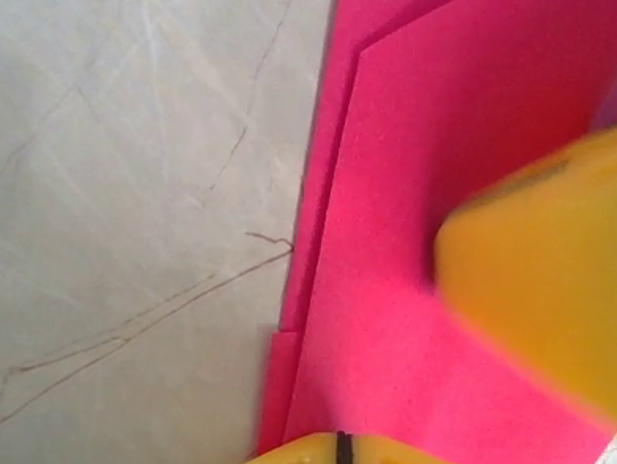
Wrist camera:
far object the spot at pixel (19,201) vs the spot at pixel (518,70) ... spot at pixel (518,70)
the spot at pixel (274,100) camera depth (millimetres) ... 83
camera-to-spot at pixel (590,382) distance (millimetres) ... 75
